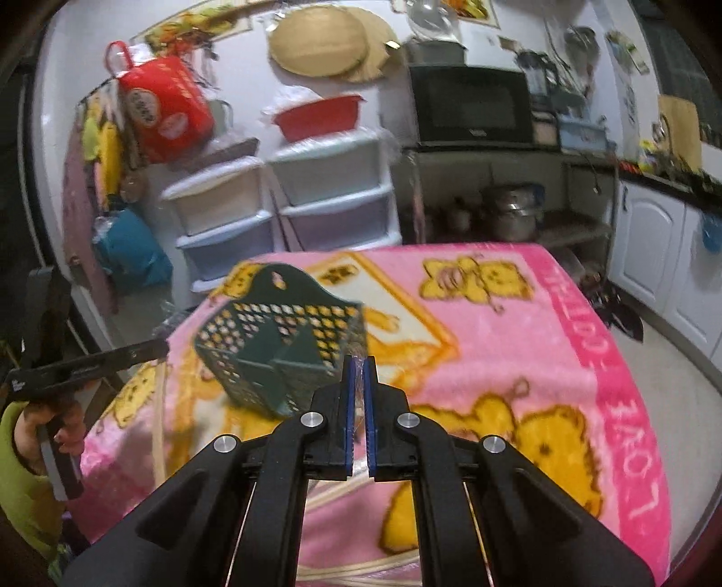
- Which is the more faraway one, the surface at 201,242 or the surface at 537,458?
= surface at 201,242
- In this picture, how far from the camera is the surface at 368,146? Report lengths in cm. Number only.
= 69.5
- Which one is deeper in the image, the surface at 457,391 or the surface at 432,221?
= surface at 432,221
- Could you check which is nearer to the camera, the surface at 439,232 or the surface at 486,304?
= surface at 486,304
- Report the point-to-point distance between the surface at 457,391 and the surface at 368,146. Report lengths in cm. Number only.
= 67.2
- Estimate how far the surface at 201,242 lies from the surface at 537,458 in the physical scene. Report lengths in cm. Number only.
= 91.1
